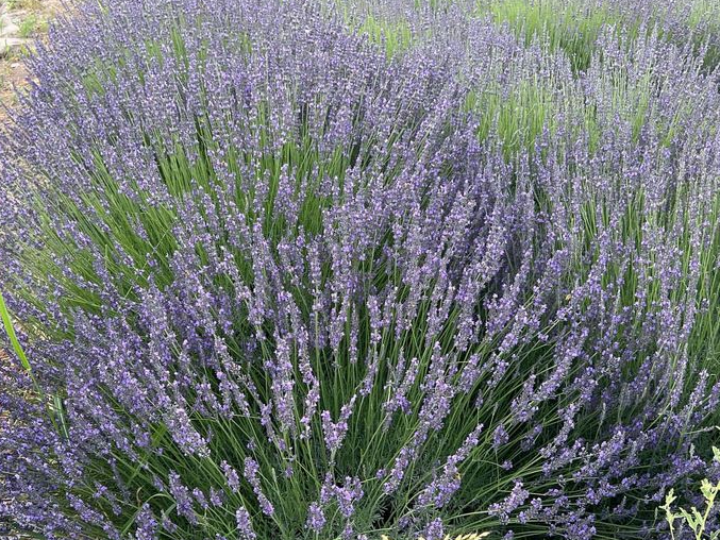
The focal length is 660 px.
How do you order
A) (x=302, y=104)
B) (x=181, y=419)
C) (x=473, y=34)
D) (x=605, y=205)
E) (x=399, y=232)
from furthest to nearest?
1. (x=473, y=34)
2. (x=302, y=104)
3. (x=605, y=205)
4. (x=399, y=232)
5. (x=181, y=419)

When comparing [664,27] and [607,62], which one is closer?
[607,62]

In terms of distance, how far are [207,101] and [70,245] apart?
72 cm

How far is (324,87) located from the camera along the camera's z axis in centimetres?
234

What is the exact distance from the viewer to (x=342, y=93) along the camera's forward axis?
94.8 inches

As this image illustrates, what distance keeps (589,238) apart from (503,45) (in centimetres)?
139

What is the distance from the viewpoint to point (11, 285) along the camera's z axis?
2090mm

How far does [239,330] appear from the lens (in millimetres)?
1799

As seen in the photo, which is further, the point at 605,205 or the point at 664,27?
the point at 664,27

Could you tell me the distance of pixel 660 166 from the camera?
2.11 m

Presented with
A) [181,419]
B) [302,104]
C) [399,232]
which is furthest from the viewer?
[302,104]

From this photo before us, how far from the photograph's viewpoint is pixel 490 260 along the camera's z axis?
1648 millimetres

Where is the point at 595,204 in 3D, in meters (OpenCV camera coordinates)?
(0.74, -0.21, 2.09)

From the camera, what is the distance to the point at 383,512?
61.9 inches

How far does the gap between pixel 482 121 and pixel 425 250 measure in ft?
3.64

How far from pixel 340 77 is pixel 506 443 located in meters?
1.56

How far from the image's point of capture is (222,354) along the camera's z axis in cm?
140

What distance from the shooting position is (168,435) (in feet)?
5.25

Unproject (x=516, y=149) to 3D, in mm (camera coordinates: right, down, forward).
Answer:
(608, -471, 2575)

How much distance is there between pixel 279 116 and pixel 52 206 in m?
0.81

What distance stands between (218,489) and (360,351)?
1.65 feet

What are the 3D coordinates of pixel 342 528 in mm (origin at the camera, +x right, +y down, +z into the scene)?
(-38, 573, 1466)

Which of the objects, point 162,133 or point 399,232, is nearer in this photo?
point 399,232
